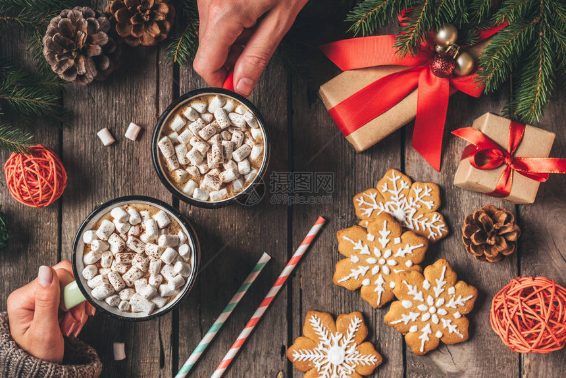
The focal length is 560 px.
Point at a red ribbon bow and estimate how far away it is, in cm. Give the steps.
Position in the image: (396, 89)
Opposite edges: (320, 47), (445, 116)
Size in pixels = √((445 − 320)² + (116 − 47)²) = 143 px
True size ≈ 10.6 cm
Depth = focal length × true size / size in pixels = 560 × 10.6 / 143 = 41.5 cm
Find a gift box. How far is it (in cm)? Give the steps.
Position in the image: (388, 116)
Opposite edges: (329, 110), (487, 43)
Size in pixels = √((487 − 329)² + (110 − 43)²) = 172 px
True size ≈ 12.9 cm
Depth = focal length × true size / size in pixels = 560 × 12.9 / 172 = 42.0 cm
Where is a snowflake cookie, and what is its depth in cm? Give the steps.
Position in the image: (431, 307)
Opposite edges: (406, 341), (455, 273)
Size in pixels = √((455 − 406)² + (341 − 273)²) = 84 px
True size ≈ 6.3 cm
Depth = focal length × true size / size in pixels = 560 × 6.3 / 84 = 42.0 cm
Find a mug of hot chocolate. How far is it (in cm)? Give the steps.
Position in the image: (133, 259)
Opposite edges: (60, 301), (192, 228)
Size in pixels = √((192 − 60)² + (301 − 228)²) = 151 px
True size ≈ 10.3 cm
Depth = focal length × true size / size in pixels = 560 × 10.3 / 151 = 38.2 cm
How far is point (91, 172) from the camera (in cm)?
43.9
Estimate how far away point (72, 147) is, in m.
0.440
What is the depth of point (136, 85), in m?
0.439
